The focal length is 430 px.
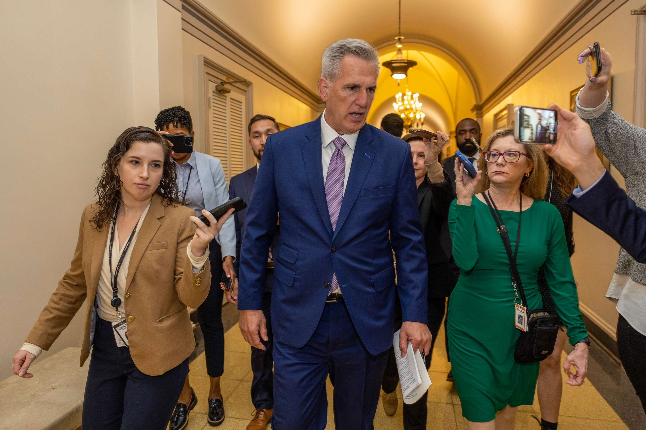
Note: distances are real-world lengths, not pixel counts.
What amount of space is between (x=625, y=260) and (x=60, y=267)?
3.52m

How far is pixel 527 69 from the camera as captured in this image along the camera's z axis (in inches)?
284

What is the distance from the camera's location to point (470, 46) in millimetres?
9656

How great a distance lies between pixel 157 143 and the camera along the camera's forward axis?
183 cm

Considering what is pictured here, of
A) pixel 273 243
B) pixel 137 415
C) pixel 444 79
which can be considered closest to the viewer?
pixel 137 415

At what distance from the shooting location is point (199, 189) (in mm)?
2914

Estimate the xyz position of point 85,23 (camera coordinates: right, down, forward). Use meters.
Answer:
(-1.91, -1.54, 3.44)

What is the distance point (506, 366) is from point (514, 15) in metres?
6.87

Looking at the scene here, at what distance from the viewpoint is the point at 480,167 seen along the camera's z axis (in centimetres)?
238

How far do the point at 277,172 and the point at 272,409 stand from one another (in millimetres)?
1807

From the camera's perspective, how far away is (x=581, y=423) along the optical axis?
2912 millimetres

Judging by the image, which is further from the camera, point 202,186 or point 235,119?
point 235,119

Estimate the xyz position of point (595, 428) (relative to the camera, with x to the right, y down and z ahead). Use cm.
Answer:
(180, 142, 284)

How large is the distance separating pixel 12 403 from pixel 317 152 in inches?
84.7

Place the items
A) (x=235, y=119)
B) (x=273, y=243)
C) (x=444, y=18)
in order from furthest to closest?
(x=444, y=18)
(x=235, y=119)
(x=273, y=243)

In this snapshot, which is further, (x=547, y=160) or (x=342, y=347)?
(x=547, y=160)

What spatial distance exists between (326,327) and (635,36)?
3982 millimetres

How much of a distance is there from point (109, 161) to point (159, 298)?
0.61 metres

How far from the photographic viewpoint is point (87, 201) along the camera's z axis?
3.49 m

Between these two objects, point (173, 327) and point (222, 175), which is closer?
point (173, 327)

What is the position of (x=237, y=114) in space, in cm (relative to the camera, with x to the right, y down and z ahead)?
(-124, -145, 616)

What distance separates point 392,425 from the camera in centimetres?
289

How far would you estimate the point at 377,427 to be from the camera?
9.41ft
